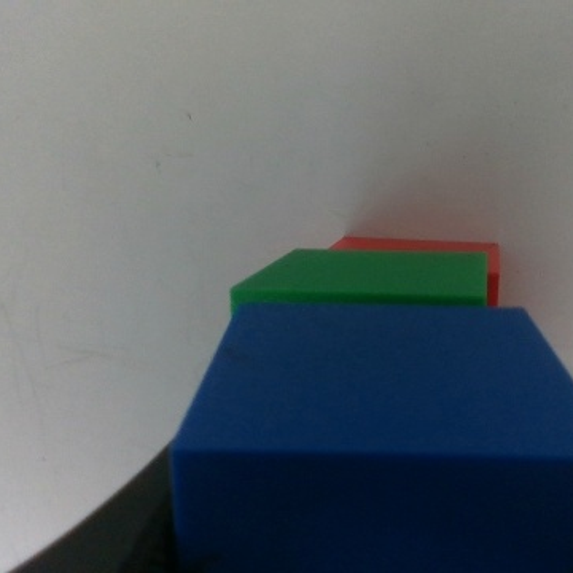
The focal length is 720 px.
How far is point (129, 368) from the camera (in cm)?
25.4
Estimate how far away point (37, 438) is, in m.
0.263
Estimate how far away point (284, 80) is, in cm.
22.9
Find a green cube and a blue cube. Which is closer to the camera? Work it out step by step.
Green cube: at (365, 279), depth ~ 15.8 cm
Blue cube: at (398, 428), depth ~ 9.0 cm
Depths: 9.0 < 15.8
Answer: blue cube
